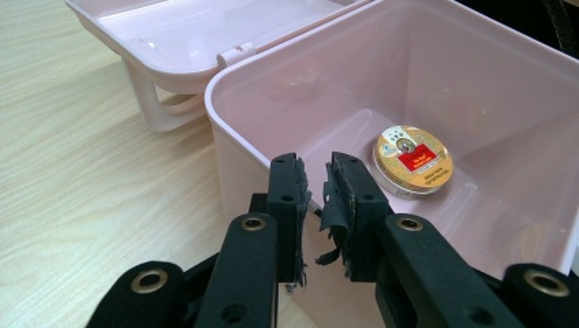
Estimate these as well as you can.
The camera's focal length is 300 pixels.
> how far apart the tin at pixel (413, 159) and pixel (18, 224)
Round it. Tell me briefly.
approx 31 cm
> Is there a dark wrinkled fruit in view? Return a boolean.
False
